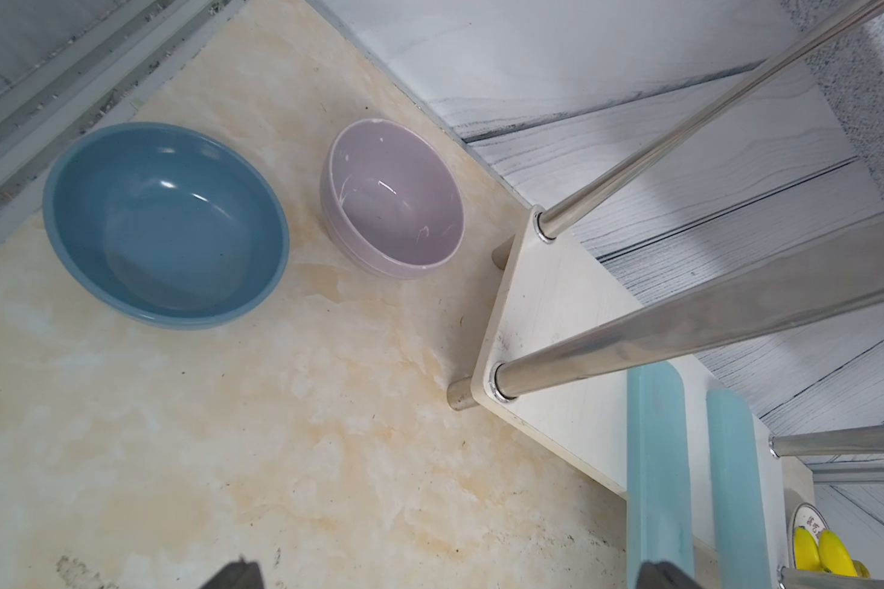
Which way is the blue bowl at column 165, row 222 from the gripper, left or right? Reply in plain English.
Compared with the jaws, the blue bowl at column 165, row 222 is off to the left.
In the gripper frame, what's the up/down move from the current aim to the blue bowl at column 165, row 222? Reply in plain English.
In the gripper's frame, the blue bowl at column 165, row 222's up/down displacement from the approach line is 3.7 centimeters up.
Along the approach vector, what's the offset from the TCP to the blue bowl at column 165, row 222? Reply in plain English.
The axial distance from the jaws to the blue bowl at column 165, row 222 is 19.9 centimeters.
